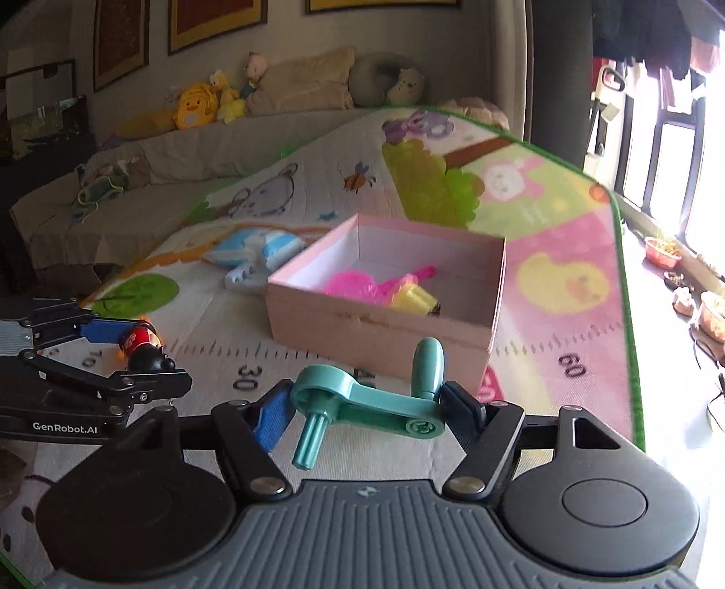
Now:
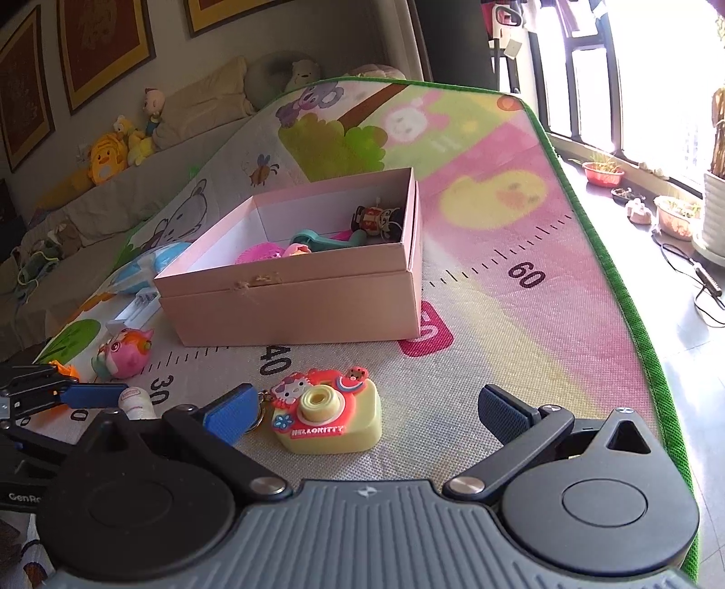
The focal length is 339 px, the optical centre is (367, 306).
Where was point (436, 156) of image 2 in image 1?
[523, 223]
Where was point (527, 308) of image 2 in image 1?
[565, 394]
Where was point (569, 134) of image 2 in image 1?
[640, 203]
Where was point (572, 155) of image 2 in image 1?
[637, 226]
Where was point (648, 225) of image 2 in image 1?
[689, 317]
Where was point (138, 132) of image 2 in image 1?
[233, 90]
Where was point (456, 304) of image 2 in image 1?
[513, 377]
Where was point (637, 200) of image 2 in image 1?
[685, 290]
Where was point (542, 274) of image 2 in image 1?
[583, 369]
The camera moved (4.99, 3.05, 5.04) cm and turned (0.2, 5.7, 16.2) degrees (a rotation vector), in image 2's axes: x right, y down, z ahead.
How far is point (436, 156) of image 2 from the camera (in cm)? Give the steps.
Match in image 1: (523, 223)
Lens distortion: too large to triangulate
Depth by eye ≈ 43.0 cm
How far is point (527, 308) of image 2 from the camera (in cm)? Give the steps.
Match in image 1: (565, 394)
Lens distortion: too large to triangulate
Depth by eye ≈ 21.5 cm
